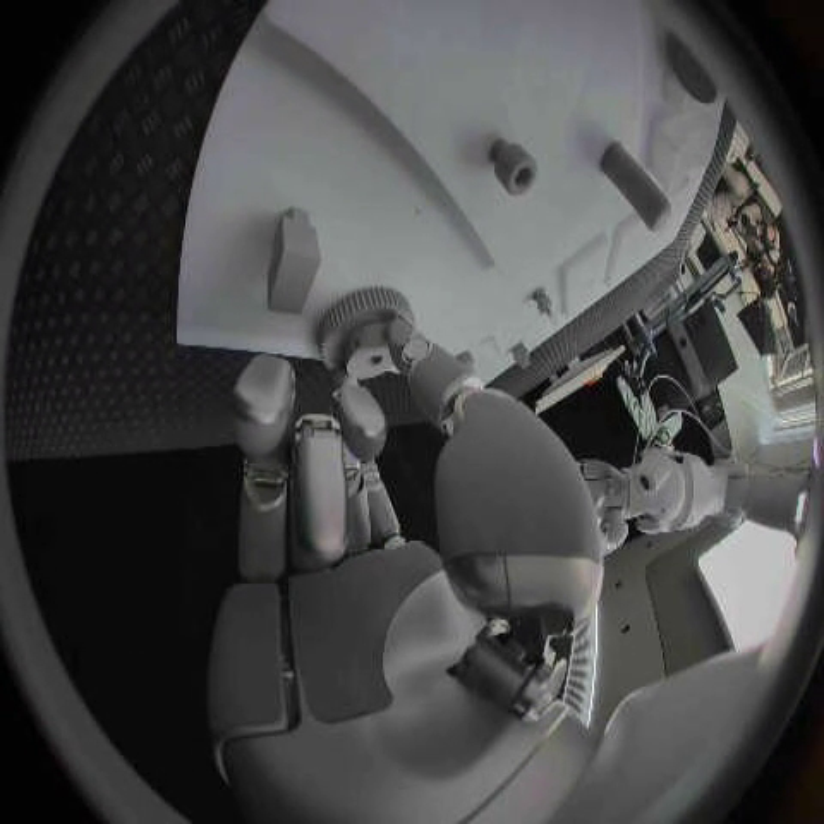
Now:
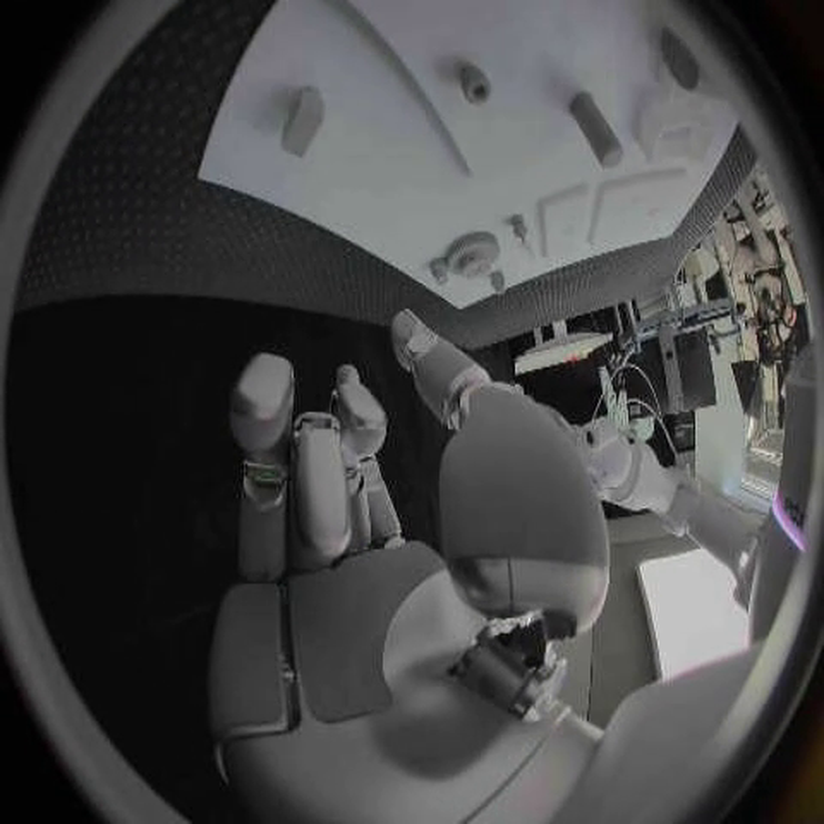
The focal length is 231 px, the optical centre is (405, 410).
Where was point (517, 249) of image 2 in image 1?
[539, 319]
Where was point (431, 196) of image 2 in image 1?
[453, 300]
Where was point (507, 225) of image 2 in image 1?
[529, 301]
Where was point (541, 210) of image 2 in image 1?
[562, 274]
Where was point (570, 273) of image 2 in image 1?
[586, 316]
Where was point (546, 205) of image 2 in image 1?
[568, 267]
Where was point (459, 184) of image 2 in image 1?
[482, 279]
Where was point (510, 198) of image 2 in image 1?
[532, 274]
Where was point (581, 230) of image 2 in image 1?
[599, 276]
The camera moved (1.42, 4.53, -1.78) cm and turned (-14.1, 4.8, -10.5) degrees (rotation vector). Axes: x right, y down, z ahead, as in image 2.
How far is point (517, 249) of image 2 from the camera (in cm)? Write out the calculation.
Match in image 1: (539, 319)
Lens distortion: too large to triangulate
Depth ≈ 23.8 cm
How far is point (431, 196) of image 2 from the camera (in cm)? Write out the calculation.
Match in image 1: (453, 300)
Lens distortion: too large to triangulate
Depth ≈ 15.2 cm
